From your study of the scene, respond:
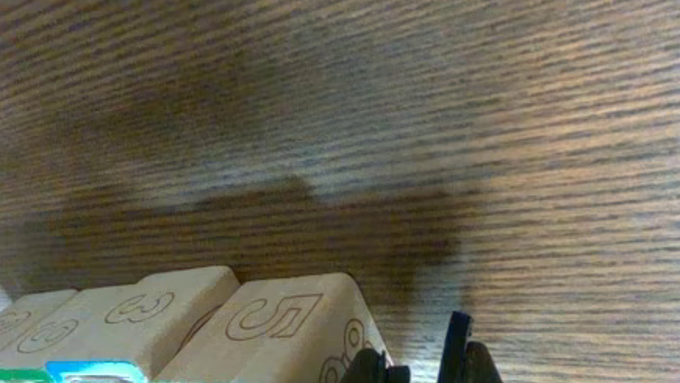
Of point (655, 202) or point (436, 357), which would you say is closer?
point (655, 202)

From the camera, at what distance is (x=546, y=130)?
2.89 inches

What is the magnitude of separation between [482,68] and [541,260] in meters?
0.035

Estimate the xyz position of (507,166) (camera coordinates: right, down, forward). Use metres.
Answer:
(0.027, -0.004, 0.079)

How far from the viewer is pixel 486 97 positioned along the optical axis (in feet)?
0.246

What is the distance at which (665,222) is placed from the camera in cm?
7.2

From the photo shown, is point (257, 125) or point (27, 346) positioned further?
point (27, 346)

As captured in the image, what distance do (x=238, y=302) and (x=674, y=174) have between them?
0.085m

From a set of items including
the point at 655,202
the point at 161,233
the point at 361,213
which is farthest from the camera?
the point at 161,233

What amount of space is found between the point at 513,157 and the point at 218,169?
59 mm

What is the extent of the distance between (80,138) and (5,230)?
5.5cm

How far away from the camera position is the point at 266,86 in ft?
0.300

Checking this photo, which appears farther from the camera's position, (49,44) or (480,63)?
(49,44)

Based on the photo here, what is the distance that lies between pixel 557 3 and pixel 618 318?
5.3 cm

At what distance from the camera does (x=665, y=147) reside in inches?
2.65

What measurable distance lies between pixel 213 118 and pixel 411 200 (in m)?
0.042

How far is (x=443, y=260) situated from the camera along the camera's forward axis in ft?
0.304

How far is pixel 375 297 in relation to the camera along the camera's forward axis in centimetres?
10.4

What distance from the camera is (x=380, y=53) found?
0.260 ft

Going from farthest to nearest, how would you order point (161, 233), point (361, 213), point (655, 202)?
point (161, 233), point (361, 213), point (655, 202)

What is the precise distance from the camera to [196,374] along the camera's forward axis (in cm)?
9.3

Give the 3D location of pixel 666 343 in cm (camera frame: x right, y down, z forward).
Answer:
(5.5, 2.6, 8.1)

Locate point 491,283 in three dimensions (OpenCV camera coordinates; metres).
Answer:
(0.028, 0.017, 0.091)
